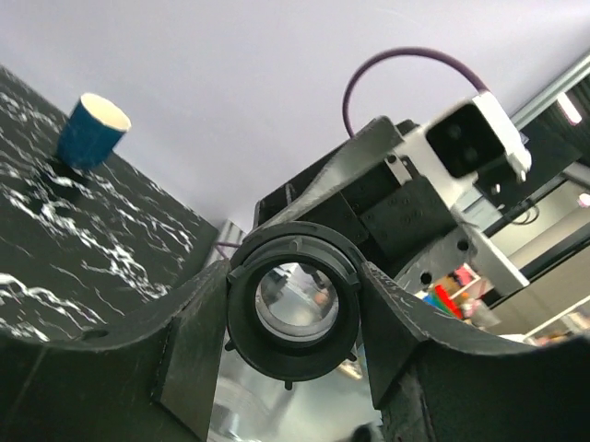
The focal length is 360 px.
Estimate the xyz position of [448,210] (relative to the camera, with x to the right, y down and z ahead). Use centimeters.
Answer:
(9.7, -0.9, 22.9)

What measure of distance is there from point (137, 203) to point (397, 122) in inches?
22.11

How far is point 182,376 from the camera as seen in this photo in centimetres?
8.8

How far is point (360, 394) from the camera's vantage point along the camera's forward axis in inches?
29.95

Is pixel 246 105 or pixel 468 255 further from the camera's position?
pixel 246 105

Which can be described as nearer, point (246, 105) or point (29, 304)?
point (29, 304)

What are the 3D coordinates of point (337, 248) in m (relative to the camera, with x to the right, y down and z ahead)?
(0.017, 0.010, 0.145)

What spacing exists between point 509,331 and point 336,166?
467.1cm

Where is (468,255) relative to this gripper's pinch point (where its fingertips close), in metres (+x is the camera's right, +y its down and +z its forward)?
(0.108, 0.000, 0.070)

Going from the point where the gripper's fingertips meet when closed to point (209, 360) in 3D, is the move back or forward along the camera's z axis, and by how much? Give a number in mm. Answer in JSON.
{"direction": "back", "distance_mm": 34}

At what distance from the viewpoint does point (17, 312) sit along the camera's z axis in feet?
1.26

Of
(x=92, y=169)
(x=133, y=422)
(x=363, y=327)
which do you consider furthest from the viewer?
(x=92, y=169)

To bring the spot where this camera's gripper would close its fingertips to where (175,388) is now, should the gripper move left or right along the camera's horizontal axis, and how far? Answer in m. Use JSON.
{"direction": "left", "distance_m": 0.026}

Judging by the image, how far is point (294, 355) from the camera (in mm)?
141

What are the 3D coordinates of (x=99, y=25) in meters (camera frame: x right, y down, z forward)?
(-0.384, -0.388, 0.691)

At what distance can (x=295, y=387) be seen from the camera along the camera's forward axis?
62.8 centimetres

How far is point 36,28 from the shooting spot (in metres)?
0.69

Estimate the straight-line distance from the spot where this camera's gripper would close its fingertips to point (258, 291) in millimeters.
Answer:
16

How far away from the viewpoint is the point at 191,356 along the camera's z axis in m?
0.10

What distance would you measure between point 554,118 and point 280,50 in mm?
697

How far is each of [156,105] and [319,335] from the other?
74.5cm

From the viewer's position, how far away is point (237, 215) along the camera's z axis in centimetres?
87.9

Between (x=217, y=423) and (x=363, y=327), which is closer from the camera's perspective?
(x=363, y=327)

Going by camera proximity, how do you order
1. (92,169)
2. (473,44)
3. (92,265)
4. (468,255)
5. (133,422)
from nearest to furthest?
(133,422), (468,255), (92,265), (92,169), (473,44)

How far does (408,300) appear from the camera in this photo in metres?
0.10

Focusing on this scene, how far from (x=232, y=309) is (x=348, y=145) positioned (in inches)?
4.89

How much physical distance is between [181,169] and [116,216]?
245 mm
